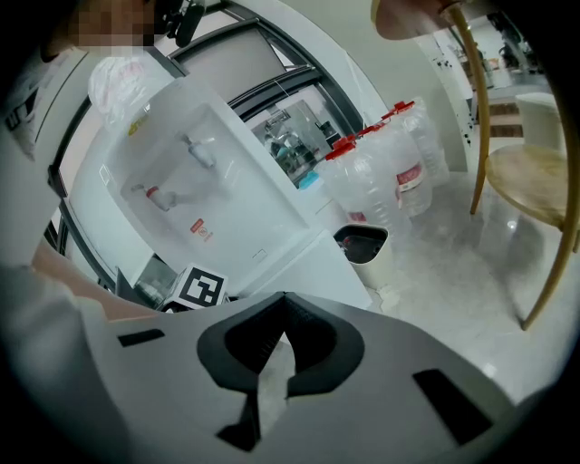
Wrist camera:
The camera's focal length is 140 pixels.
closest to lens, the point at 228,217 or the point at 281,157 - the point at 228,217
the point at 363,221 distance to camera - 51.6 cm
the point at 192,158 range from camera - 21.7 cm
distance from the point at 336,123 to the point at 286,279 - 137.2 cm
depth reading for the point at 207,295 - 16.1 cm
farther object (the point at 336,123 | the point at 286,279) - the point at 336,123
